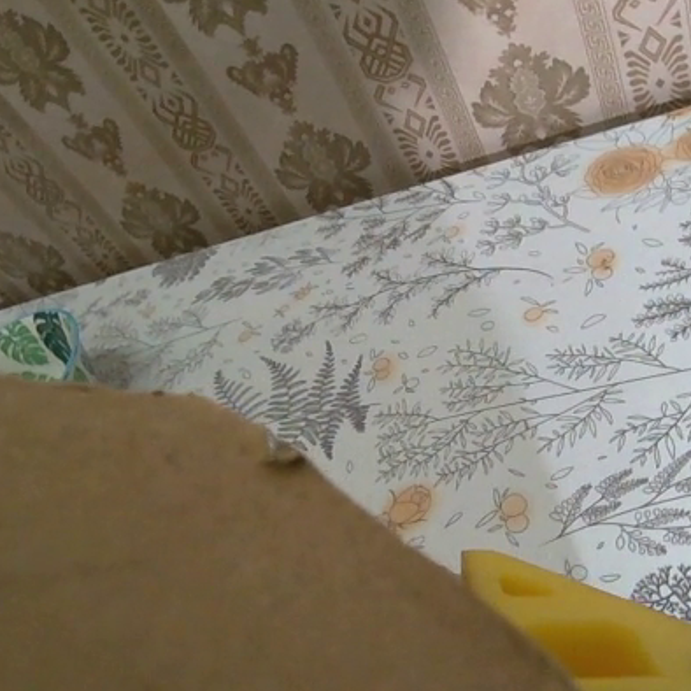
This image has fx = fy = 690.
Query: Measured only along the gripper's pointing direction, how far away from the fingertips is the patterned bowl at <35, 346>?
Result: 12.4 in
Query: left or right of the jaws: the patterned bowl at <35, 346>
Result: Left
